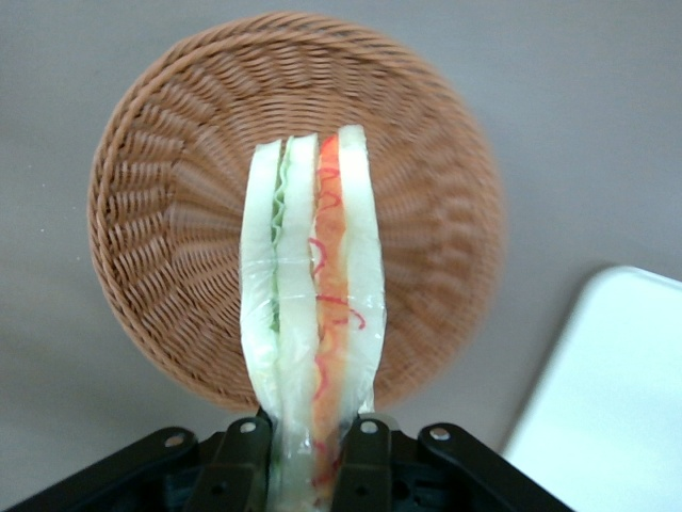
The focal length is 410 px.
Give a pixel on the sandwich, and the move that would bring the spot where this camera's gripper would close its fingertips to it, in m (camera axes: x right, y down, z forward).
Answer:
(310, 287), offset (0.001, -0.044, -0.023)

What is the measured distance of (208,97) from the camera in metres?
0.295

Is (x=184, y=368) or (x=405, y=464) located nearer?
(x=405, y=464)

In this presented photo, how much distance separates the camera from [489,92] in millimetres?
314

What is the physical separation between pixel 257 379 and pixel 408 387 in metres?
0.210

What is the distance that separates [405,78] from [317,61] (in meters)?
0.062

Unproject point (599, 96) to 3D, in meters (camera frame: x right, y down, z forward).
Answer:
(0.195, -0.126, 0.313)

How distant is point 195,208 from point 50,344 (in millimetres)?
196

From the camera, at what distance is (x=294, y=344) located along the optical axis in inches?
5.20

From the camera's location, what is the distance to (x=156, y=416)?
15.47 inches

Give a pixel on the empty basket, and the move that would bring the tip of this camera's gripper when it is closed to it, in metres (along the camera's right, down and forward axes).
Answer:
(171,212), offset (-0.127, -0.092, 0.168)

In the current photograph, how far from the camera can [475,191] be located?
282 millimetres

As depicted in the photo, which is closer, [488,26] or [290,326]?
[290,326]

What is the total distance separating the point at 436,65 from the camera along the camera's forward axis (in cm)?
31.0

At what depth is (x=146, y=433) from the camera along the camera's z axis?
0.398 meters

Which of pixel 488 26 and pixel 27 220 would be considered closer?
pixel 488 26

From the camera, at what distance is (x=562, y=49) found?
0.306 meters

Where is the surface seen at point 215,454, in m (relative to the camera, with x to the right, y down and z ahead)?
(-0.033, 0.049, 0.104)

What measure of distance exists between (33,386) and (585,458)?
20.76 inches
